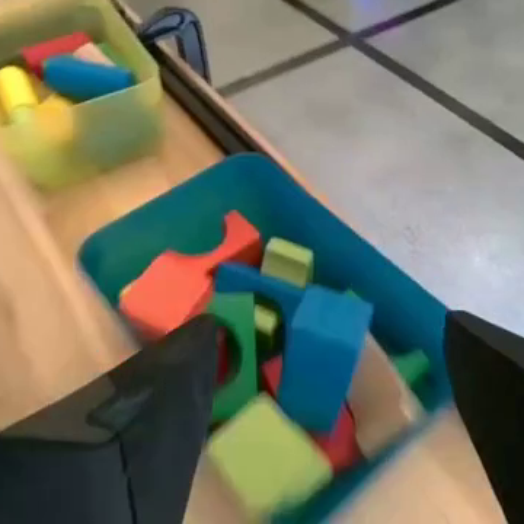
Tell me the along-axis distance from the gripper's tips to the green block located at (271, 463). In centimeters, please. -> 3.8 cm
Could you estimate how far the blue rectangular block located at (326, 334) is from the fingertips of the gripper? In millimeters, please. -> 76 mm
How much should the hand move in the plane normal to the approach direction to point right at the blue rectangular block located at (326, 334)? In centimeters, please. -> Right 0.6 cm, down 3.5 cm
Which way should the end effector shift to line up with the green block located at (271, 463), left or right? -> Left
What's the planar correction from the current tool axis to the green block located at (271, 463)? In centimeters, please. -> Left 1.5 cm, down 7.2 cm
